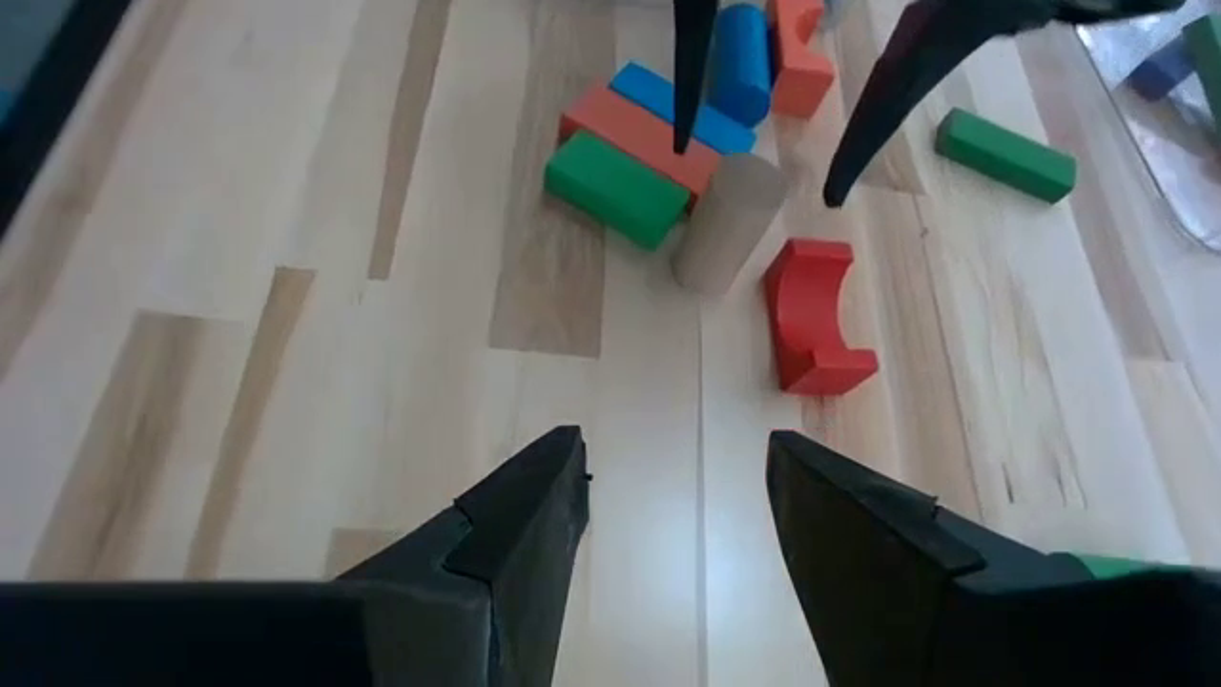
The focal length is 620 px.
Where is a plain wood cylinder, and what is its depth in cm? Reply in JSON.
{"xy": [739, 203], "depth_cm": 22.6}
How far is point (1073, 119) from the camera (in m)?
0.378
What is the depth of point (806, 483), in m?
0.087
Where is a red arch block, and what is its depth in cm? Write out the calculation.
Location: (825, 369)
Opposite edges: (805, 238), (832, 394)
Size in pixels = √((832 - 805)² + (394 - 238)²) = 158 px
Physical size ≈ 6.7 cm
Depth = focal length × physical size / size in pixels = 620 × 6.7 / 158 = 26.3 cm
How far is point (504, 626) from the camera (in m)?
0.066
